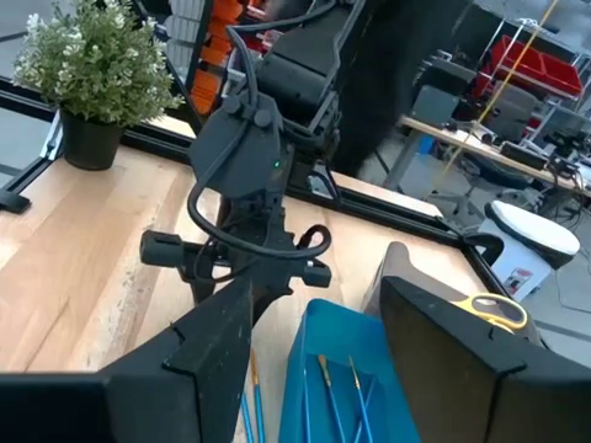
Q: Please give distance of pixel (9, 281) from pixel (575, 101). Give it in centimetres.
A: approx. 550.3 centimetres
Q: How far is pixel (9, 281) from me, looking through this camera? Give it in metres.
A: approx. 0.354 metres
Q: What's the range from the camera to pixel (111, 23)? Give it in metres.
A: approx. 0.450 metres
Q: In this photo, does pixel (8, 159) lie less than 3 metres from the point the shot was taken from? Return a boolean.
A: true
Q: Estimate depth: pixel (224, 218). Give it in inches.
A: approx. 14.0 inches
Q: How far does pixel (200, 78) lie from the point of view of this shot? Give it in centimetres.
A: approx. 262.0 centimetres
